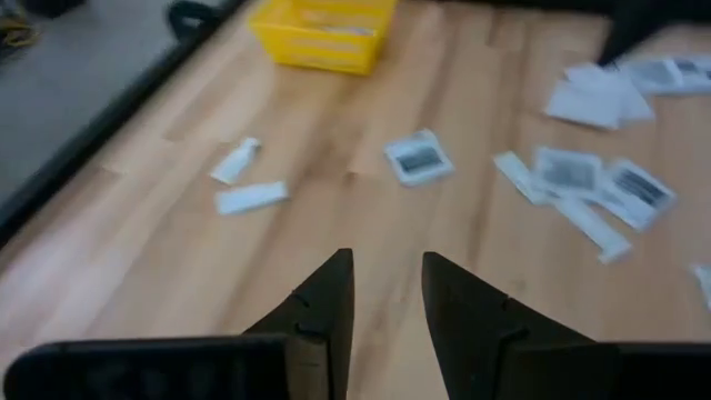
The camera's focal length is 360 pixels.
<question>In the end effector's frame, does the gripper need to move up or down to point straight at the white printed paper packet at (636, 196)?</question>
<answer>down</answer>
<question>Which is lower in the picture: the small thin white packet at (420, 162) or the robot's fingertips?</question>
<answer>the robot's fingertips</answer>
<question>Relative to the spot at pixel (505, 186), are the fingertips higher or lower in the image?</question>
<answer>lower</answer>
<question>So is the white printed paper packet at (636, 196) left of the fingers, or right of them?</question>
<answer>right</answer>
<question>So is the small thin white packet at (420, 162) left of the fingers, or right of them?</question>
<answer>right</answer>
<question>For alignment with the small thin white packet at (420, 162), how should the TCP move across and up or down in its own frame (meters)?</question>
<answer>right by 0.047 m, down by 0.024 m</answer>
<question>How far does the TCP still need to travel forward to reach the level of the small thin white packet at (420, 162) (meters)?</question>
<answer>approximately 0.234 m</answer>
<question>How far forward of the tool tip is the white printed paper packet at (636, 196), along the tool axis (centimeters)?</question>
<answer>approximately 18.4 cm</answer>
